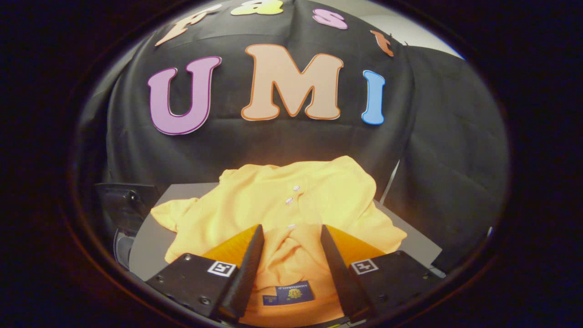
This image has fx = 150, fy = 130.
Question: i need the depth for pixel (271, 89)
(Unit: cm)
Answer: 37.8 centimeters

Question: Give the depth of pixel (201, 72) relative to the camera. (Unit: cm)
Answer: 28.4 centimeters

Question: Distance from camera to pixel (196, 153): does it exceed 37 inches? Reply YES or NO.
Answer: NO

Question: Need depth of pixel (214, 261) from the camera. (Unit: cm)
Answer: 6.2 centimeters

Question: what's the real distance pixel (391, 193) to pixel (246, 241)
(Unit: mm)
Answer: 940 millimeters

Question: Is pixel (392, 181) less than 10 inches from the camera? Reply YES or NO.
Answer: NO

